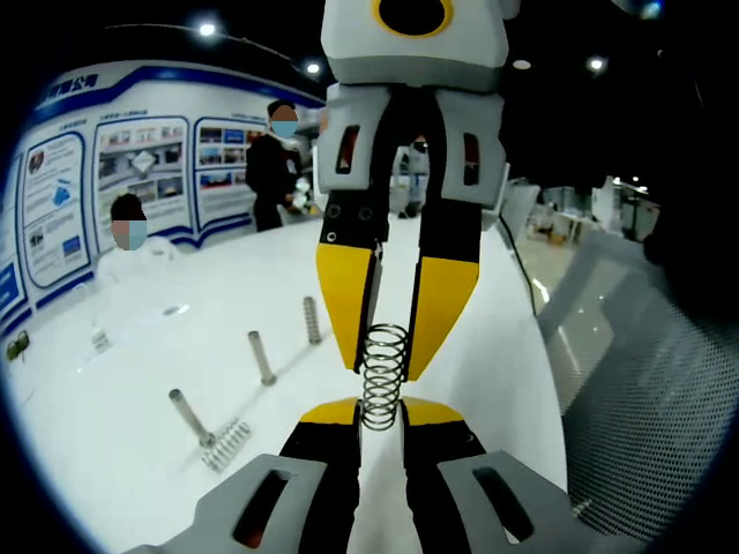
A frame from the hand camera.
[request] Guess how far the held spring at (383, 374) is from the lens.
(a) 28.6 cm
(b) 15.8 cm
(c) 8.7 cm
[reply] (c) 8.7 cm
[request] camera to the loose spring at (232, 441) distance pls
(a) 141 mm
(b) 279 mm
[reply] (a) 141 mm
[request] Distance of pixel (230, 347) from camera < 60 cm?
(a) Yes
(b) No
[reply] (a) Yes
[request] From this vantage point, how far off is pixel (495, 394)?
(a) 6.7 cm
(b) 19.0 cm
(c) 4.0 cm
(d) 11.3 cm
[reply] (b) 19.0 cm
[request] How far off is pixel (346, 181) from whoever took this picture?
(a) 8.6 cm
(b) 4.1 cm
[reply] (a) 8.6 cm
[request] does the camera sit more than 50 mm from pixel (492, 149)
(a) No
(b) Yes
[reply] (b) Yes
